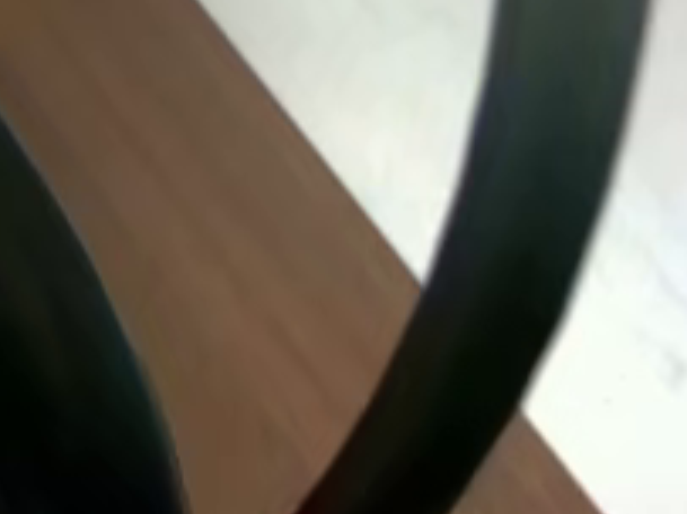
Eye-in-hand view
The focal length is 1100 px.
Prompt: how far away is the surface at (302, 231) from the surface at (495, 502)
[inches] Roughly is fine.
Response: 7

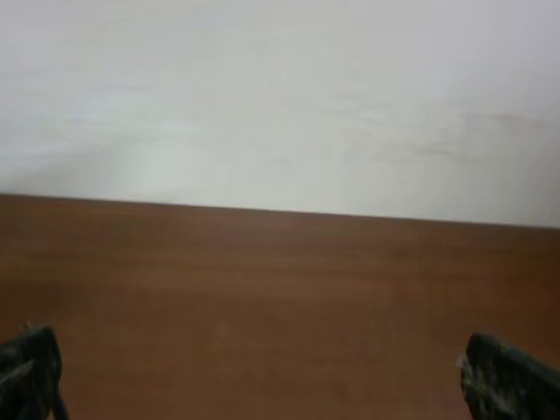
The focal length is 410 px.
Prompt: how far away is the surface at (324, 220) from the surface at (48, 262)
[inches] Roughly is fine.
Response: 16

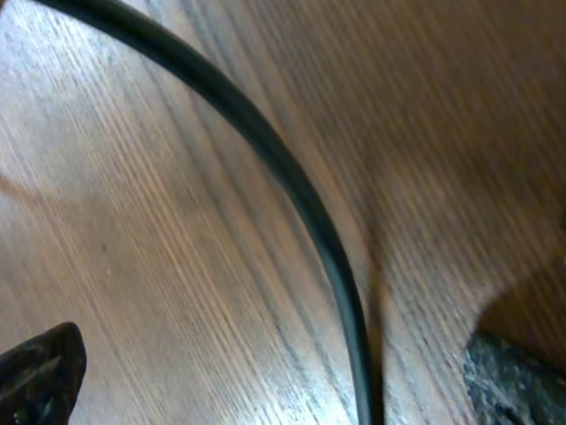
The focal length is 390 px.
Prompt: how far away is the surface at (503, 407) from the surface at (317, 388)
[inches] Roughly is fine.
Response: 2

